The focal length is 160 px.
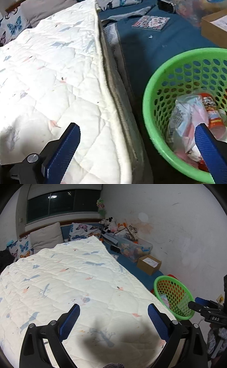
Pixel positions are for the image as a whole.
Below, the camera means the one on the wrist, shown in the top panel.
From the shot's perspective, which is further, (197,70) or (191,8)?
(191,8)

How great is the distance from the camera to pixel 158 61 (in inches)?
27.91

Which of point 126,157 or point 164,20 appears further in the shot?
point 164,20

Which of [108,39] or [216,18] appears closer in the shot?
[216,18]

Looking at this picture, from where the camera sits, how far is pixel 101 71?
0.927 ft

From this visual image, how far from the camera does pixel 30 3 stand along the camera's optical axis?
1397mm

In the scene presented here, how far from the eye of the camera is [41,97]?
29.4 centimetres

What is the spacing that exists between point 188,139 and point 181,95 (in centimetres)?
10.2

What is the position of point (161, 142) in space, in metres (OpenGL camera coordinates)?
(0.064, -0.069, -0.205)

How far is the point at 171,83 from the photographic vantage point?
31.6 centimetres

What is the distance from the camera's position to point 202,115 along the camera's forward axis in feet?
0.87

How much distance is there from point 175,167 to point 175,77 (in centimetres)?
19.5

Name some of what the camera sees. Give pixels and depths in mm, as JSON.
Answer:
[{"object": "folded white quilt", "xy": [52, 69], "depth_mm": 345}, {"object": "green perforated basket", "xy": [214, 55], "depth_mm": 284}, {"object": "small red-and-white bottle", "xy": [213, 112], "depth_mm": 288}]

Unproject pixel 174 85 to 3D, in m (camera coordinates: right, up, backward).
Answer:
(0.129, 0.014, -0.324)

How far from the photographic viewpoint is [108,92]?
24.9cm

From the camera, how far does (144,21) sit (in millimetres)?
987

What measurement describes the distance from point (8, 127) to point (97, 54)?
0.24 meters

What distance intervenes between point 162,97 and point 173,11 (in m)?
0.92
